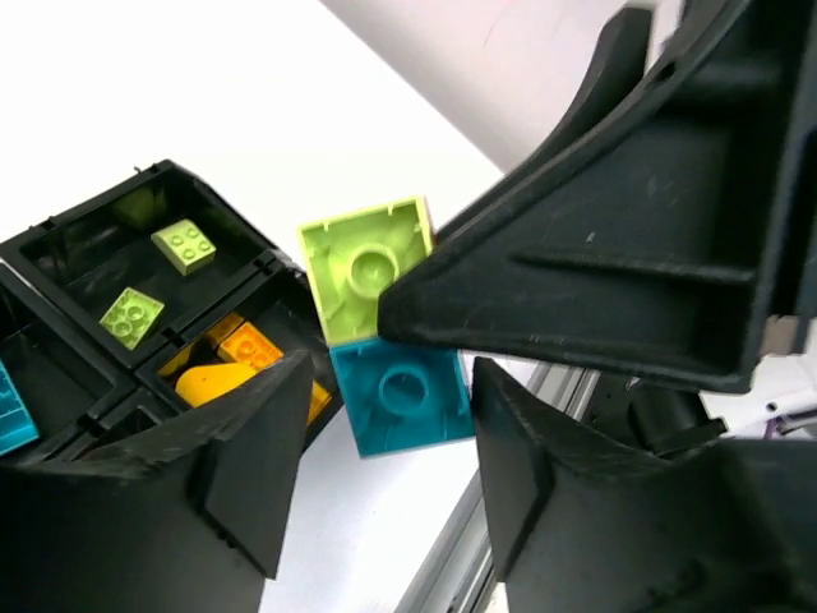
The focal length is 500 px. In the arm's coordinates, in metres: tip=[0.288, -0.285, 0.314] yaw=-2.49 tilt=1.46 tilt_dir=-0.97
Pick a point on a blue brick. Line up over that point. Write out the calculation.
Blue brick: pixel (402, 400)
Going straight down, the gripper lands at: (388, 367)
Offset right in the picture ≈ -0.002 m
Offset up in the picture ≈ -0.015 m
Picture right, in the arm's axes = (cos(yaw), sin(yaw)) = (cos(-2.49), sin(-2.49)) = (-0.795, -0.606)
Picture up, in the arm's axes = (-sin(yaw), cos(yaw)) = (0.606, -0.795)
Move = offset right · picture right + offset up · picture up = -0.002 · (-0.795, -0.606) + (-0.015) · (0.606, -0.795) = (-0.007, 0.013) m
Target = tip + move = (0.288, -0.285) + (-0.007, 0.013) = (0.281, -0.272) m
Length of the move = √((-0.007)² + 0.013²) = 0.015 m
Lined up before moving (within 0.02 m)? 0.015 < 0.02, so yes
